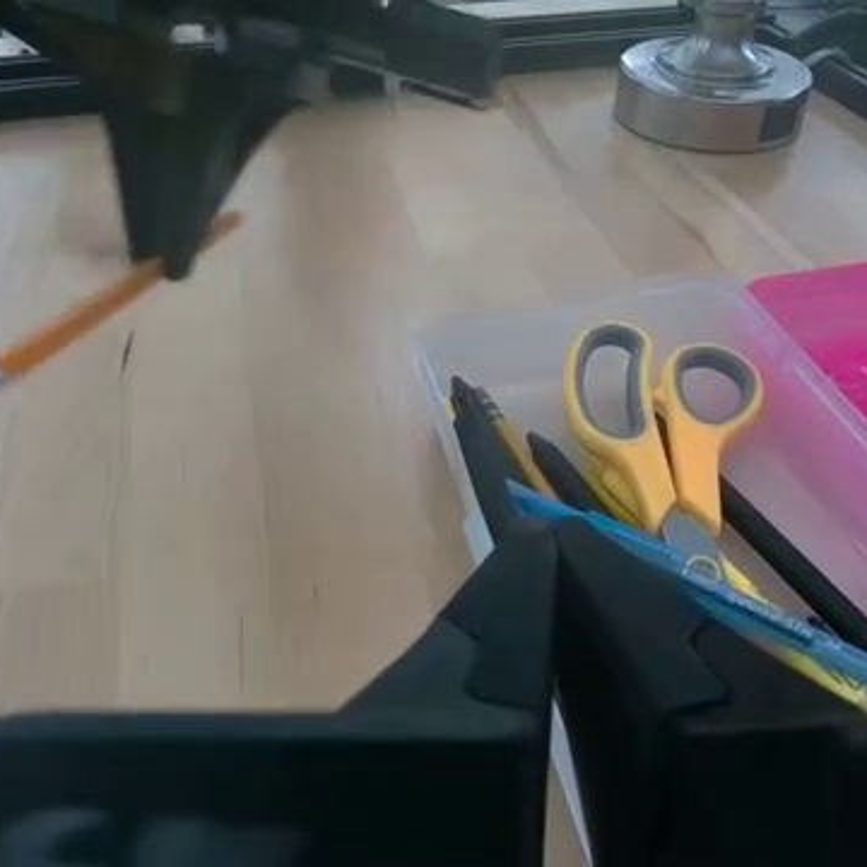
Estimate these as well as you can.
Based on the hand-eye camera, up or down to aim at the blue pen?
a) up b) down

b

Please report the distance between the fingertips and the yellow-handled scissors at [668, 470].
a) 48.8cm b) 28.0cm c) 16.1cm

c

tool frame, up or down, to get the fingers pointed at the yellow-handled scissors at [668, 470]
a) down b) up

a

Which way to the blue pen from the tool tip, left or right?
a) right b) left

a

